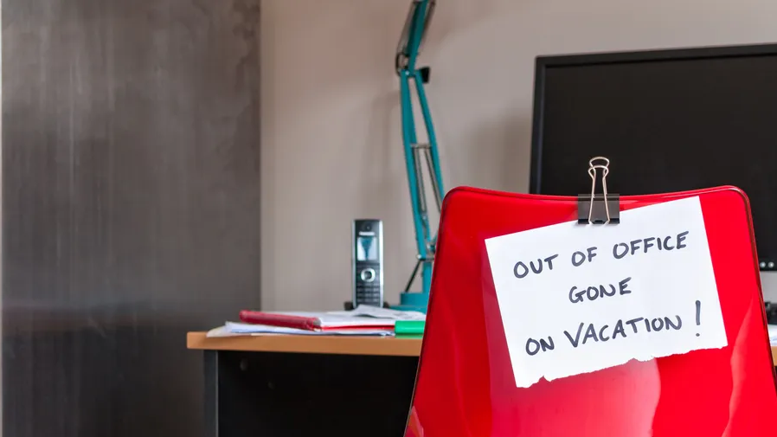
Compute the norm of the vector from the white paper note located at x=607, y=292 to the computer monitor located at x=678, y=128. Measure in metres. Answer in a sentence. I get 0.82 m.
The spot at pixel x=329, y=186 to the spot at pixel x=55, y=416, how far? Measure in metres. Tell me briefly. Around 0.82 m.
Which is closest to the camera between the white paper note located at x=607, y=292 and the computer monitor? Answer in a sentence. It looks like the white paper note is nearer.
Tell me whether the spot at pixel x=594, y=279 is closer to the camera than the spot at pixel x=55, y=416. (yes/no) yes
Say the depth of the spot at pixel x=460, y=239. Measure in metres. Tell me briefly. Roughly 1.80 m.
How long would a straight line from the spot at pixel x=460, y=239 to the spot at pixel x=594, y=279 be? Measure in metres. Tell me briefly. Approximately 0.16 m.
Tell me if the spot at pixel x=329, y=186 is beyond 6 m from the camera. (yes/no) no
